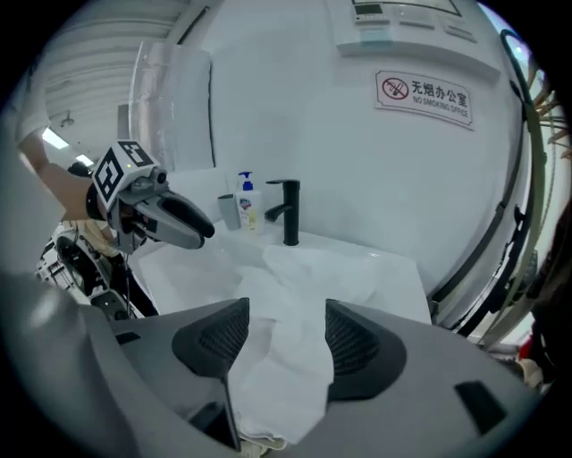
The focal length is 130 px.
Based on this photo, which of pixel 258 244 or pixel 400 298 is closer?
pixel 400 298

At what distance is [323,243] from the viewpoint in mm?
377

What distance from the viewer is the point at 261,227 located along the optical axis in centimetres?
43.0

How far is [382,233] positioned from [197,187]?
675mm

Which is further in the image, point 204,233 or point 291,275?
point 291,275

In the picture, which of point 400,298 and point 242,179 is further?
point 242,179

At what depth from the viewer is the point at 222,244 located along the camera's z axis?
0.406 metres

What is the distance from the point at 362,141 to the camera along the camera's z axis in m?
0.269

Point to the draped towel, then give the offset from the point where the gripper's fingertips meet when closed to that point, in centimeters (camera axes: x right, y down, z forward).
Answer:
(291, 358), offset (1.4, 11.7, 3.6)

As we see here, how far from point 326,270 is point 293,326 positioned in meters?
0.136

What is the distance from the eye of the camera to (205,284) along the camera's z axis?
26.5 cm

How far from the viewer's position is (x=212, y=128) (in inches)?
20.01

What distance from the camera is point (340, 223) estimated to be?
1.245 feet

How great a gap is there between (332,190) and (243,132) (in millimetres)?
402

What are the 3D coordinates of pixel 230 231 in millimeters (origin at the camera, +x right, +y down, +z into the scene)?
(-207, -5, 473)

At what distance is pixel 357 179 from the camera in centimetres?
31.1

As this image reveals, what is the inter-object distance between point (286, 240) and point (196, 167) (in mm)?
538

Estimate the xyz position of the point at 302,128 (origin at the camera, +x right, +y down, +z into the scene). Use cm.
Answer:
(4.6, -30.1, 33.1)
